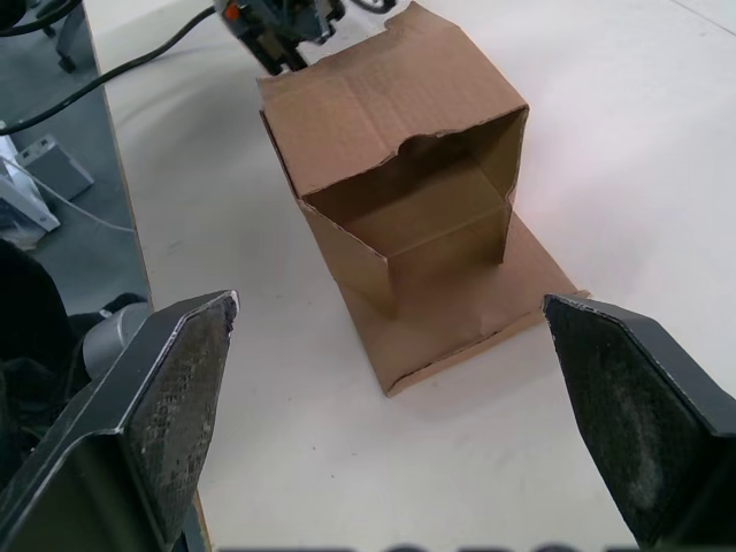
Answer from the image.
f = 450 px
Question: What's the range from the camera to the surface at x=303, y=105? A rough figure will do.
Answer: 21 cm from the camera.

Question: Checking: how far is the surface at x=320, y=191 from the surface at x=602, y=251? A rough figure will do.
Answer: It comes to 14 cm.

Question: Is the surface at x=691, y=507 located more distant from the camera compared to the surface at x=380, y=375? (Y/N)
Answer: N

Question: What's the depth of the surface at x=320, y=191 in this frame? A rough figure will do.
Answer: About 18 cm from the camera.

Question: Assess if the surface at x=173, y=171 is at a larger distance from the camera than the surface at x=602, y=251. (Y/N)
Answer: Y

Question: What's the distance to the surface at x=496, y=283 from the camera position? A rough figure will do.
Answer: It's 22 cm away.

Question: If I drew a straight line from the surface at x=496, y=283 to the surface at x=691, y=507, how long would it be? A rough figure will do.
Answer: Roughly 16 cm.

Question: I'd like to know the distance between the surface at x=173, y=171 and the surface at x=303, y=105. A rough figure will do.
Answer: ~15 cm

